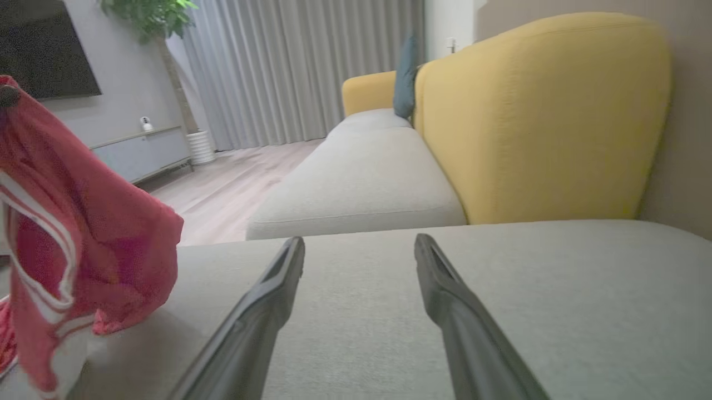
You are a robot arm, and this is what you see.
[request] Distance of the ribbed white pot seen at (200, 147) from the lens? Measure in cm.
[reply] about 319.4 cm
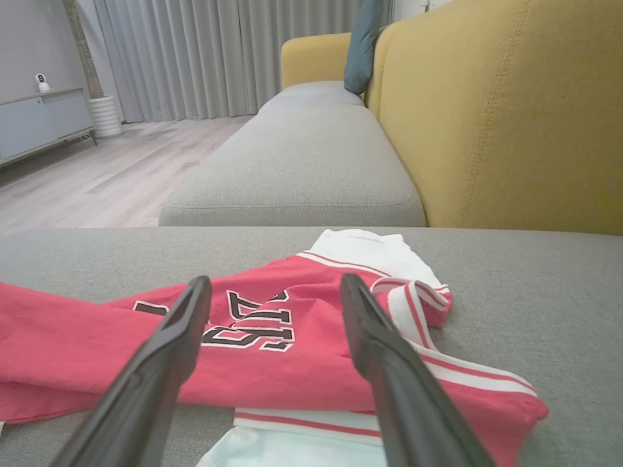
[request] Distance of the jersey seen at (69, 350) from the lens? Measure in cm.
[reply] about 21.8 cm
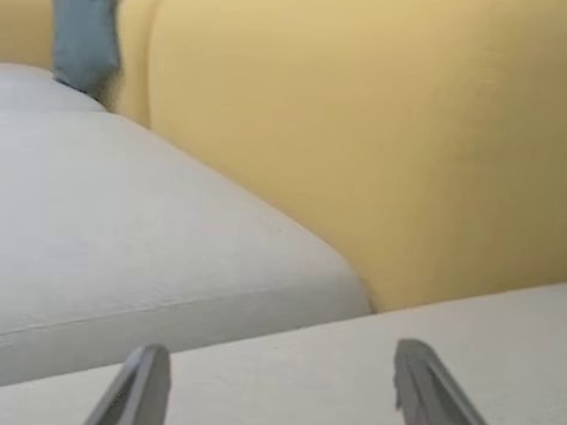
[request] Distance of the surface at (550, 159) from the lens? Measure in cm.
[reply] about 68.8 cm
